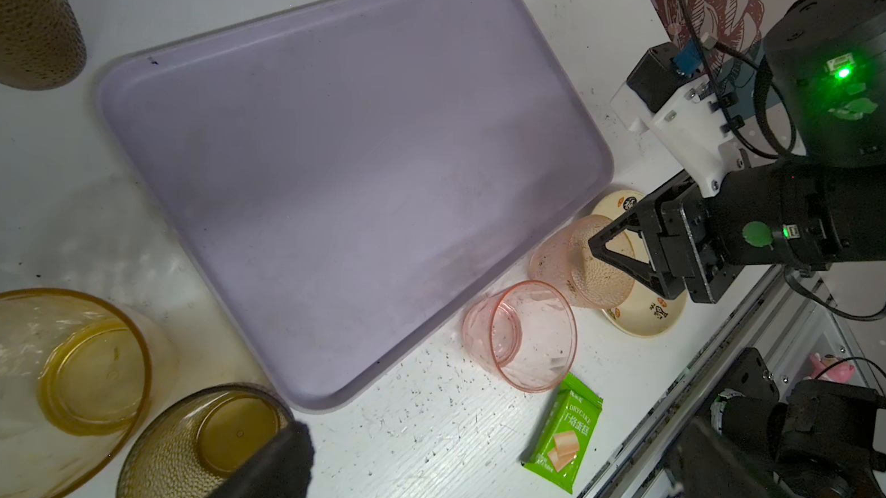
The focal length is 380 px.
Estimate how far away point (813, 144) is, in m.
0.173
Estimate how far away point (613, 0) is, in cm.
51.8
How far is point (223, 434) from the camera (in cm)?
24.8
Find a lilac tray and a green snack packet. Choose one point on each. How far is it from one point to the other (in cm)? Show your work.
Lilac tray: pixel (363, 144), depth ≈ 32.7 cm
Green snack packet: pixel (577, 407), depth ≈ 34.6 cm
Offset across the image ≈ 28.9 cm
Depth offset = 34.6 - 32.7 = 1.9 cm
Straight-line distance = √(offset across the image² + depth offset²) = √(28.9² + 1.9²) = 29.0 cm
